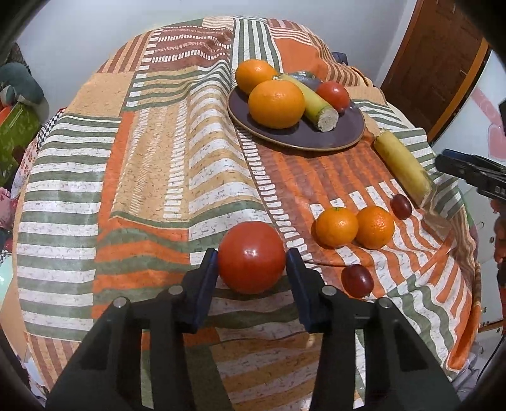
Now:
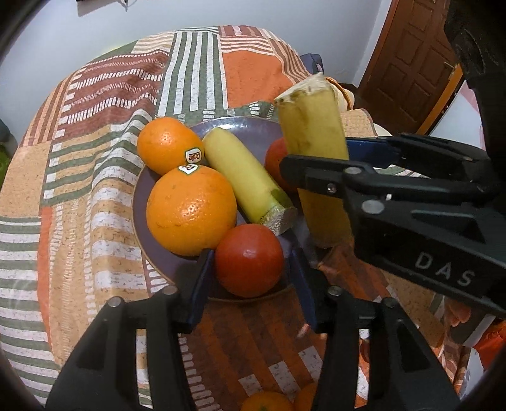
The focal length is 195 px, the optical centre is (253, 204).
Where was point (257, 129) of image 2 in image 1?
[307, 80]
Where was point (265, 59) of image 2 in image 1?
[306, 47]
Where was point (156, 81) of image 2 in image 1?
[226, 48]
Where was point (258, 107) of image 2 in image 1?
[305, 74]
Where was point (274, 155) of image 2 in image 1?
[323, 88]
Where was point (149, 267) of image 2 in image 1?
[241, 136]
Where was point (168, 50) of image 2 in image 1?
[231, 29]
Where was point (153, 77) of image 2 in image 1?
[223, 46]
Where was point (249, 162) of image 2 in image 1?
[309, 90]
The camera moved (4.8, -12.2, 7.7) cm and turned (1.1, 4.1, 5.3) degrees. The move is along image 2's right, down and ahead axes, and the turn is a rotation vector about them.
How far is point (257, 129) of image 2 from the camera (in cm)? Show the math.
In image 1: (307, 80)
Lens distortion: too large to triangulate
Depth: about 20.7 cm
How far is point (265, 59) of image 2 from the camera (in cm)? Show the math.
In image 1: (306, 47)
Lens distortion: too large to triangulate
Depth: about 30.2 cm
